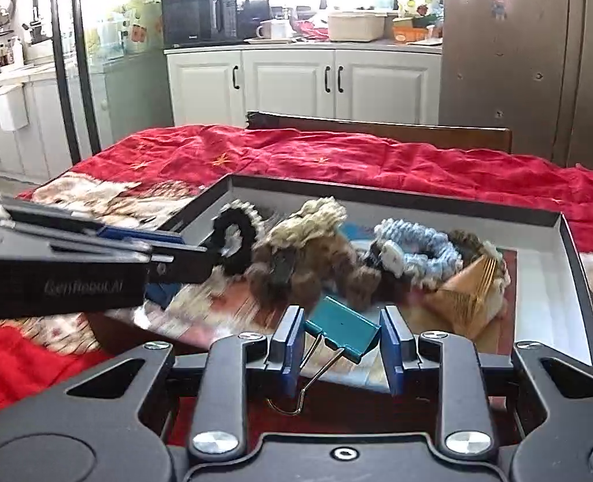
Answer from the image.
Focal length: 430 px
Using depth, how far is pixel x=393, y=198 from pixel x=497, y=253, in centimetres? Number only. 10.5
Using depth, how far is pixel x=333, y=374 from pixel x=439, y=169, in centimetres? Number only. 32.9
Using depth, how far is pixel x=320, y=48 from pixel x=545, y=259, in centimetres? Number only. 159.5
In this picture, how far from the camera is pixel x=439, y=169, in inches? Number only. 19.2
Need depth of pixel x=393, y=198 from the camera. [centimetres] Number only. 36.7
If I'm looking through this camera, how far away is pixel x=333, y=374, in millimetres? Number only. 242
